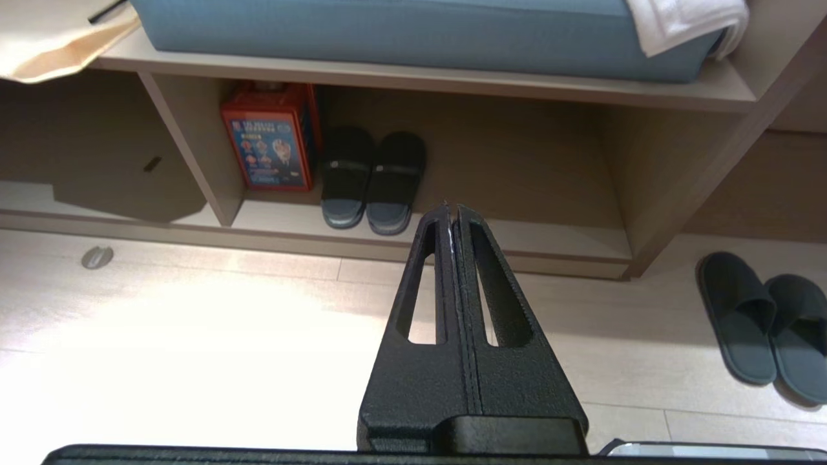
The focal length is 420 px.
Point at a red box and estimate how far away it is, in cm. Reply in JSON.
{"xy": [271, 118], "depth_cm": 74.4}
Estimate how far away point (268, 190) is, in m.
0.87
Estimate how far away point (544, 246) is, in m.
0.81
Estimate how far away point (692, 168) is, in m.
0.64
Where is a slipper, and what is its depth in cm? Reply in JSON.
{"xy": [739, 302], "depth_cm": 77.4}
